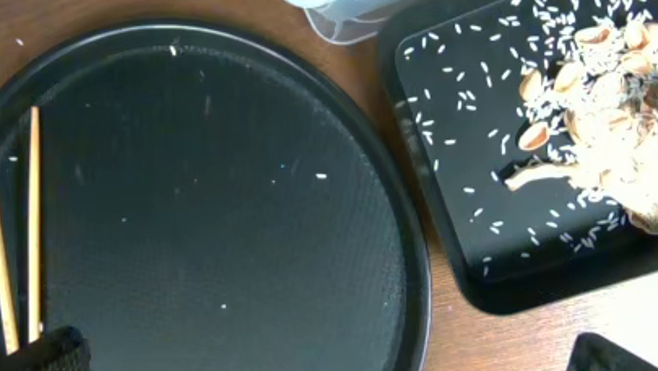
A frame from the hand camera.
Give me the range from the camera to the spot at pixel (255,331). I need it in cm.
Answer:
The depth is 37.3 centimetres.
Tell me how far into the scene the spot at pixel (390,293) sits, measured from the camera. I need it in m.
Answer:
Close to 0.354 metres.
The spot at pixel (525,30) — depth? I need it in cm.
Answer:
It's 32.3 centimetres away.
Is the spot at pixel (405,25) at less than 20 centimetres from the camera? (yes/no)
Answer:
no
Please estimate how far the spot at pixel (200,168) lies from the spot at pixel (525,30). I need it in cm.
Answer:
Roughly 23.2 centimetres in a straight line.
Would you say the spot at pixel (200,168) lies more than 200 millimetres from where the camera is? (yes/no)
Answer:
yes
